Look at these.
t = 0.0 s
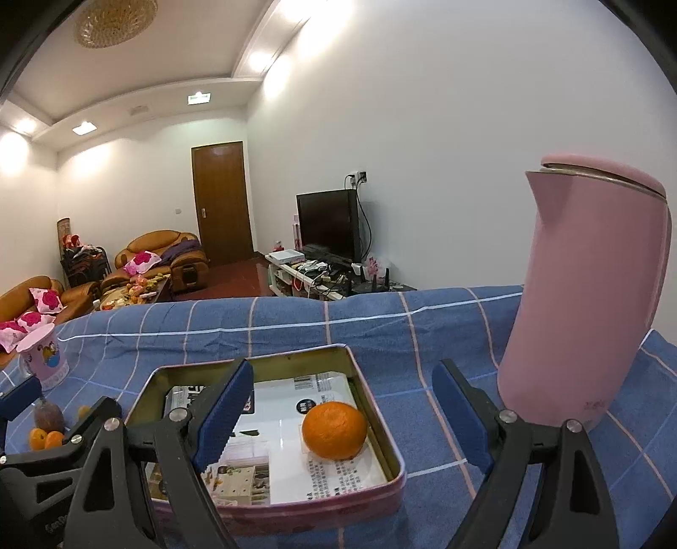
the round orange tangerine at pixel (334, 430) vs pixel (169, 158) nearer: The round orange tangerine at pixel (334, 430)
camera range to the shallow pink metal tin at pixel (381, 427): 0.15 m
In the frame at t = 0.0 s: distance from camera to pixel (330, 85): 1.51 m
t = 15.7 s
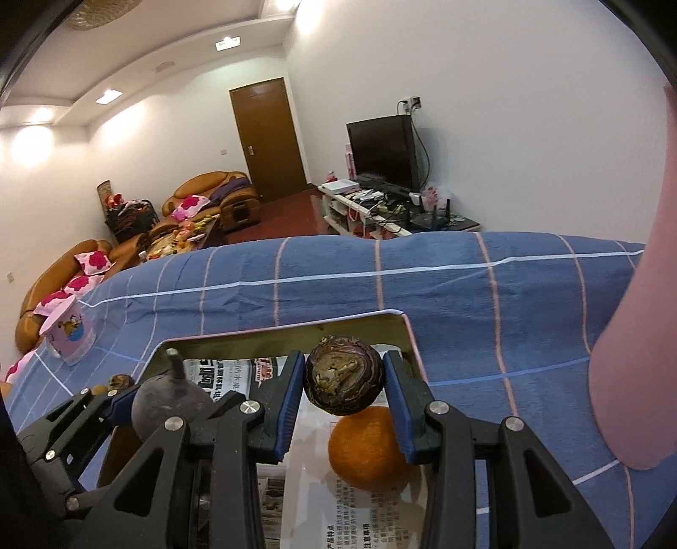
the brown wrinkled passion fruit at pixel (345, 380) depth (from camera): 0.10 m
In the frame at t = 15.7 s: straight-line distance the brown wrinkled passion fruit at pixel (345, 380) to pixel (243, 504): 0.07 m
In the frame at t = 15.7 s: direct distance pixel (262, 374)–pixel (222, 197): 3.42 m
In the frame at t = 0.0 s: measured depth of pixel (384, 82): 1.11 m
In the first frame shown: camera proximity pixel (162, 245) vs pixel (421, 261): Pixel (421, 261)
